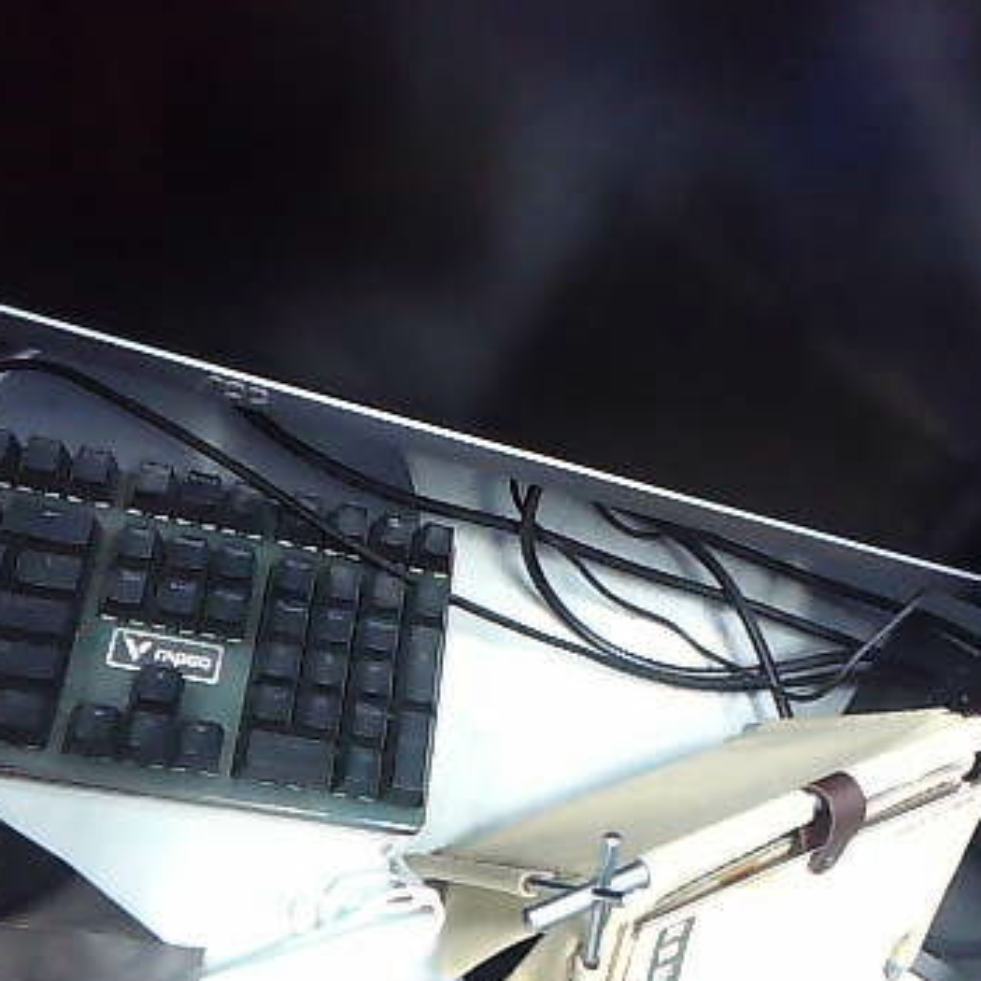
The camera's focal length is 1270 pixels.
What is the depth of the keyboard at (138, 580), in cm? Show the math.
Real size ≈ 13.6 cm
Edges: (97, 786), (162, 464)
Apparent size = √((162 - 97)² + (786 - 464)²) = 328 px
Distance from the camera = focal length × real size / apparent size = 1270 × 13.6 / 328 = 52.7 cm
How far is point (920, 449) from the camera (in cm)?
46.7
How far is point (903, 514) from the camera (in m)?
0.50
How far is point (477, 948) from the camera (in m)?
0.47
